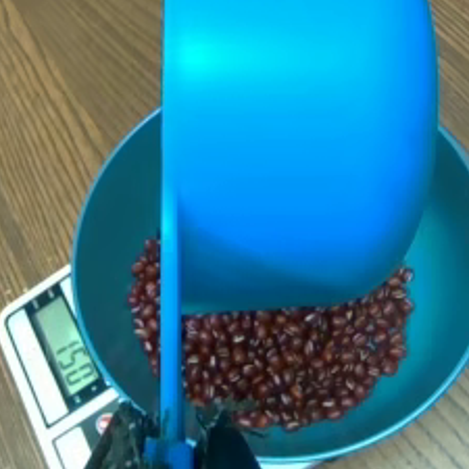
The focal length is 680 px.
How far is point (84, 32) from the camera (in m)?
0.479
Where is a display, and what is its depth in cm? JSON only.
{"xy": [61, 334], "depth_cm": 36.2}
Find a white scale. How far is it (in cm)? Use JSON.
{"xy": [69, 399], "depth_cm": 34.6}
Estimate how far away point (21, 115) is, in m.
0.457
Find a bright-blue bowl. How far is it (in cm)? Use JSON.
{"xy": [455, 244], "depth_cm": 27.9}
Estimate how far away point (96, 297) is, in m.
0.290
